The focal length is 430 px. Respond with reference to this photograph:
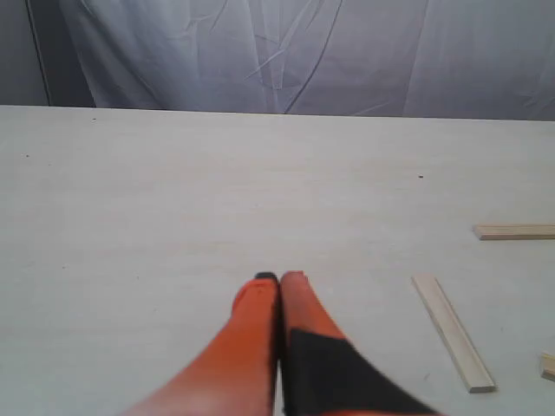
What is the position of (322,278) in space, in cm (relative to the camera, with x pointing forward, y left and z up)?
(38.4, -4.1, -8.1)

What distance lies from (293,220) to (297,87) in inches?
17.16

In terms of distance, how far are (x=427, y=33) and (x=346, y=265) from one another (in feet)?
1.830

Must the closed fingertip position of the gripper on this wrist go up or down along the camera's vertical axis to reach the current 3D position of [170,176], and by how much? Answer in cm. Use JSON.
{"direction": "up", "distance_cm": 4.7}

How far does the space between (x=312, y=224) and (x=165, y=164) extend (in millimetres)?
209

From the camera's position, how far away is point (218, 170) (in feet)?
1.756

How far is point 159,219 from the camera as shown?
1.447 feet

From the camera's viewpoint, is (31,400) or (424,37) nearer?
(31,400)

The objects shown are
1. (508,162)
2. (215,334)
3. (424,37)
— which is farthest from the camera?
(424,37)

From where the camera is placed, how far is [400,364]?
0.315 m

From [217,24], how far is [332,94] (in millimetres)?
251

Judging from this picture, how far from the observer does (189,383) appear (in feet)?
0.218

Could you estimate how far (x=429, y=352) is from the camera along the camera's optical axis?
0.327 meters

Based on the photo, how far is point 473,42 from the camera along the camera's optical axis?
79.4cm

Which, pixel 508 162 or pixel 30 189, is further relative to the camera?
pixel 508 162

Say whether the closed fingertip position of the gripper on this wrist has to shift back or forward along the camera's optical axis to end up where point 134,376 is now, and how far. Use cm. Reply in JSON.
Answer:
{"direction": "forward", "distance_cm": 17.3}

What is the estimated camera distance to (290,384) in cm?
8.1

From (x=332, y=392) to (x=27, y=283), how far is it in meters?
0.365

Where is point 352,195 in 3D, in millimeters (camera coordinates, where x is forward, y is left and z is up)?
(508, -91, -8)

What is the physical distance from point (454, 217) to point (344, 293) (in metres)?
0.192

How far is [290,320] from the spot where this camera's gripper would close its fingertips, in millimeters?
30

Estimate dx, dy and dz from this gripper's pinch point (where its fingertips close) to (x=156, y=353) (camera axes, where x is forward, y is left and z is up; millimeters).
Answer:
(190, 88, -87)

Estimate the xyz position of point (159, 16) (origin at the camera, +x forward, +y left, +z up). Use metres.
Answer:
(0.760, 0.205, 0.305)

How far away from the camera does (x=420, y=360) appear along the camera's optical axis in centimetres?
31.9

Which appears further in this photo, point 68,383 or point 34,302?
point 34,302

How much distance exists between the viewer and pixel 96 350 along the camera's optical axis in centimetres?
30.8

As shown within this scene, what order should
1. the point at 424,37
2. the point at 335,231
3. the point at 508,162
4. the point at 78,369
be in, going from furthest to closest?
the point at 424,37 > the point at 508,162 > the point at 335,231 > the point at 78,369
